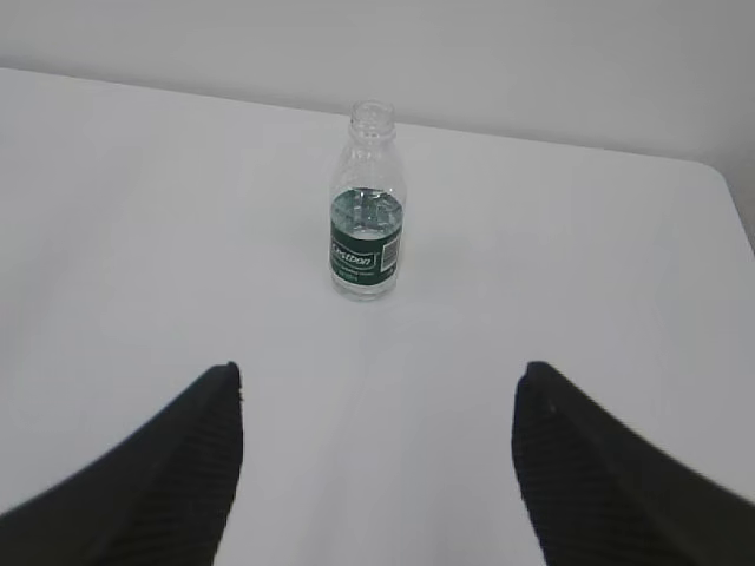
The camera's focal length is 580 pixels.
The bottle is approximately 6 cm in width.
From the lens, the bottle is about 41 cm away.
